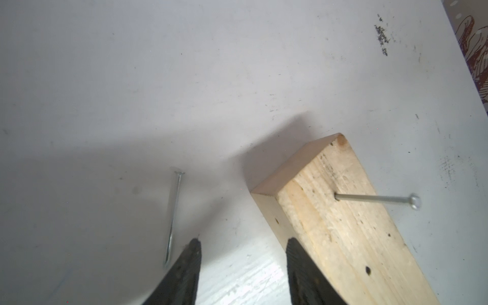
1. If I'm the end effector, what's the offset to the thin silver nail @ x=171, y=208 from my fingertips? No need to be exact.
About 49 mm to the left, 1 mm up and 26 mm forward.
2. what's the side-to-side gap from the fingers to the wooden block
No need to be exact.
74 mm to the right, approximately.
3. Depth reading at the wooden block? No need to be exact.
119 mm from the camera.
